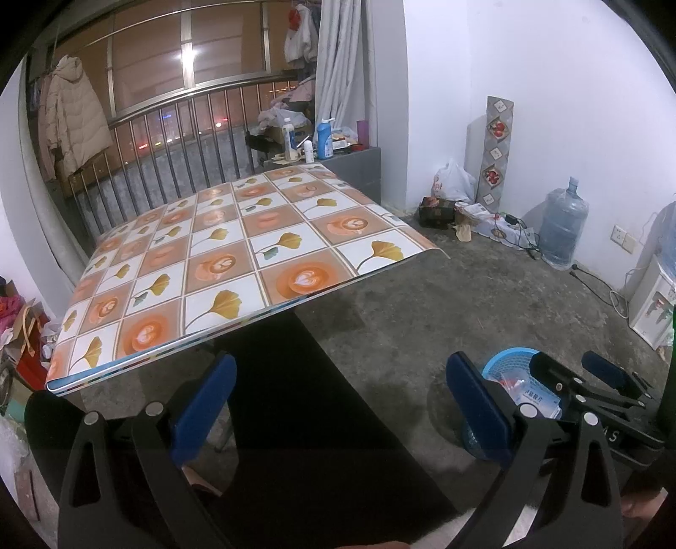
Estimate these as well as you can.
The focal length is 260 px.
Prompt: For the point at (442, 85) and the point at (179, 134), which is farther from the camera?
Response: point at (179, 134)

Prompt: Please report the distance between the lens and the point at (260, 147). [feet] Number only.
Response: 6

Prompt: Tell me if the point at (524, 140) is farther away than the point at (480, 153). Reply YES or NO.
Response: NO.

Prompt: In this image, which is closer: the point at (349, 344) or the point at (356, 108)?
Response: point at (349, 344)

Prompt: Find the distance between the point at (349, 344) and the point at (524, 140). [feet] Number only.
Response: 5

